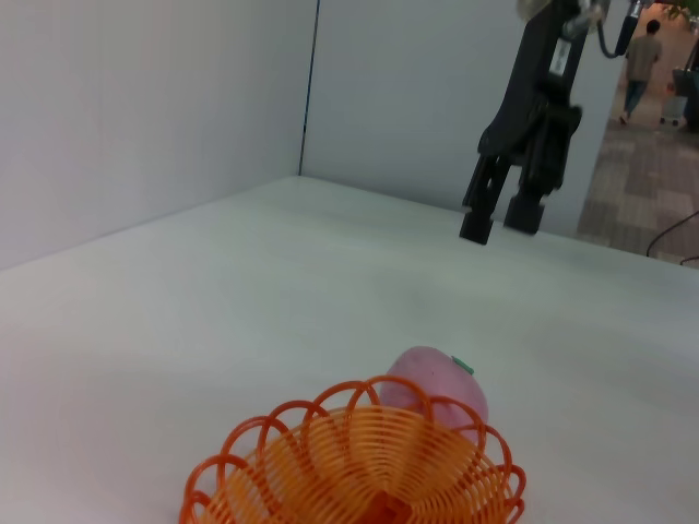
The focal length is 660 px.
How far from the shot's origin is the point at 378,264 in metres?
0.620

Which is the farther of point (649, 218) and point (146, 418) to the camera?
point (649, 218)

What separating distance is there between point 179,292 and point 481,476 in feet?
0.947

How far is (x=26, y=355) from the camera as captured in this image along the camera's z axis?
16.00 inches

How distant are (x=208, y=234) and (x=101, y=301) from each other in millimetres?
173

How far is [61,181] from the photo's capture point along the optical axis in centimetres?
53.7

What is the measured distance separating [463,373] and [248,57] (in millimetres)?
481

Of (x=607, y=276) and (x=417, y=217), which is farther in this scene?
(x=417, y=217)

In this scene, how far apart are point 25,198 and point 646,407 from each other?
1.532ft

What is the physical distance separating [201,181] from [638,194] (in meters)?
2.696

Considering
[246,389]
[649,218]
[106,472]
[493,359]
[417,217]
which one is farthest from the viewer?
[649,218]

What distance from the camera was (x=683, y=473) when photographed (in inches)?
14.81

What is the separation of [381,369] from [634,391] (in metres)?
0.174

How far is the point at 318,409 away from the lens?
0.324 metres

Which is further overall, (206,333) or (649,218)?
(649,218)

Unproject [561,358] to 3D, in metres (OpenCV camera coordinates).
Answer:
(0.160, 0.068, 0.487)

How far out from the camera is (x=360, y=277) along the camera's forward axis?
58.4cm

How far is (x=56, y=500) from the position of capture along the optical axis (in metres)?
0.300

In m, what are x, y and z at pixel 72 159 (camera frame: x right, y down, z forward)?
(-0.216, -0.085, 0.539)

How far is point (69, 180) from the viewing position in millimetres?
543

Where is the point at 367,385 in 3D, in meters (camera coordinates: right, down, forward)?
(0.013, 0.062, 0.338)

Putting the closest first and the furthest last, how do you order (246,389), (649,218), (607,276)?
(246,389), (607,276), (649,218)

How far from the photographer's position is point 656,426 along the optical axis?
0.418m
